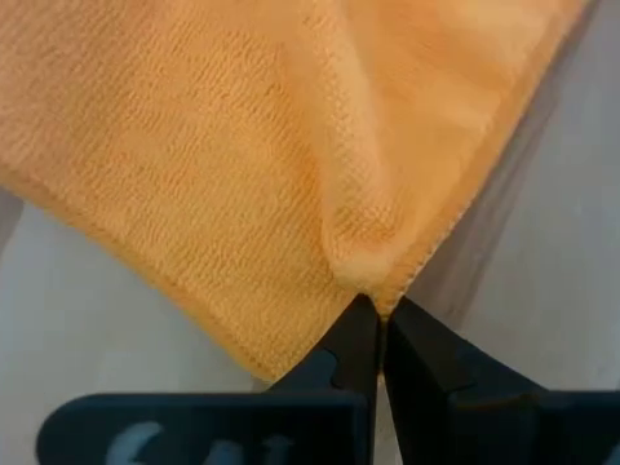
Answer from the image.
Guess how far the point at (362, 111) is from the lens. (Unit: centimeters)
Answer:
11.5 cm
At what distance from the camera does the point at (21, 70) appear, in centimeters?
Answer:
12.8 cm
Is the point at (361, 344) further away from the camera than the point at (530, 251)?
Answer:
Nope
depth of the point at (452, 224)
(Unit: centimeters)
Answer:
10.7 cm
camera to the point at (34, 133) distance pls
(Unit: centimeters)
Answer:
12.7 cm
Depth to the point at (474, 131), please. (Unit: centimeters)
Answer:
11.5 cm
